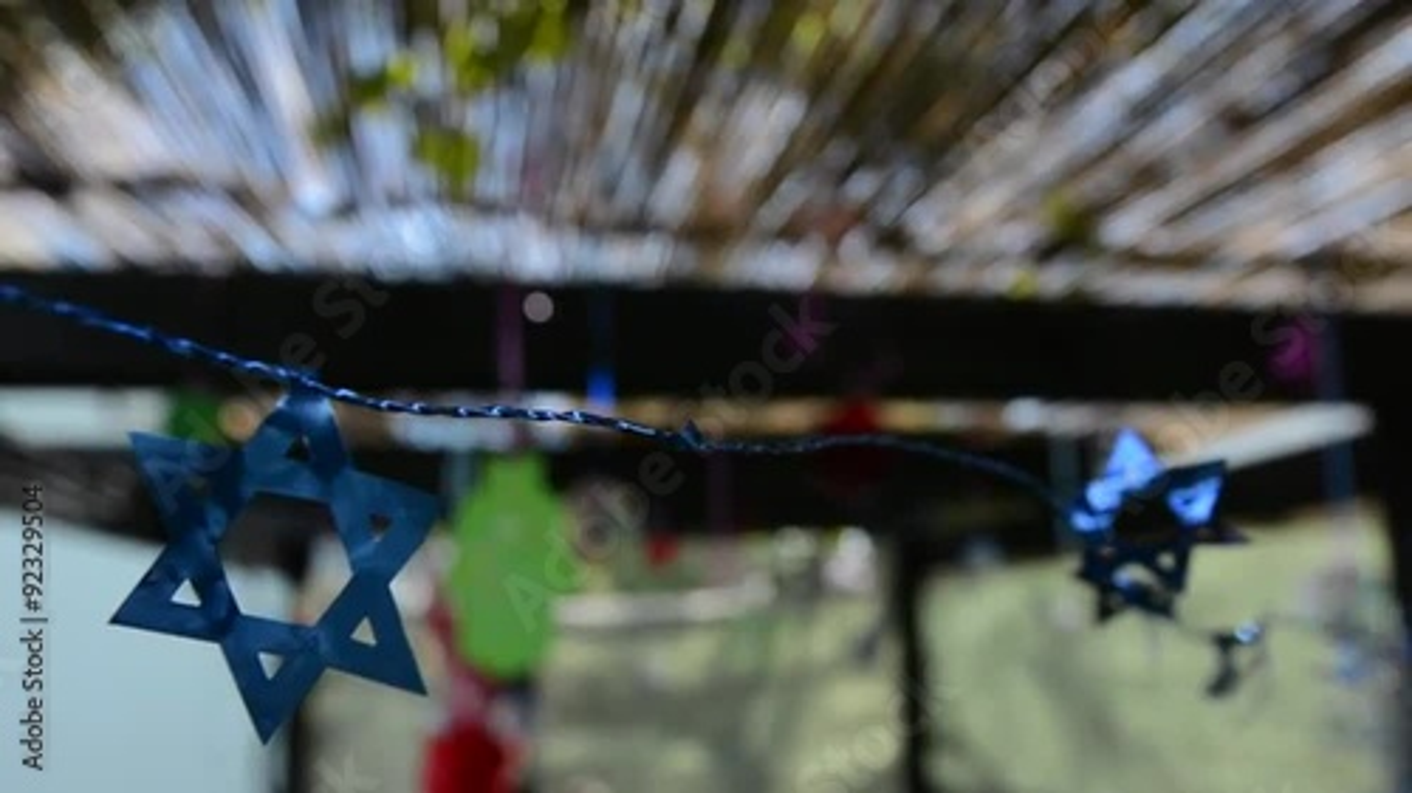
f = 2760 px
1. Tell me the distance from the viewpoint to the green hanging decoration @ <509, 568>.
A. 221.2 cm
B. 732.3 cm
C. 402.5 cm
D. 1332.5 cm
A. 221.2 cm
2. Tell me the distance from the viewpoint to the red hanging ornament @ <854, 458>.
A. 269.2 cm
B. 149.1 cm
A. 269.2 cm
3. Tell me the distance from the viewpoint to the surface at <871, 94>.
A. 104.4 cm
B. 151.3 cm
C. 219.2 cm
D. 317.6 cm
C. 219.2 cm
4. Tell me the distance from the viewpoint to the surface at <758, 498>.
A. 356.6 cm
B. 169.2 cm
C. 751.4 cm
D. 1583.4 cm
A. 356.6 cm
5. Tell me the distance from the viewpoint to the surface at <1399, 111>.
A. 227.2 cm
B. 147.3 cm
A. 227.2 cm
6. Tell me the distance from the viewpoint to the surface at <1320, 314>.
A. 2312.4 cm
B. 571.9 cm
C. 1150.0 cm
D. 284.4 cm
D. 284.4 cm
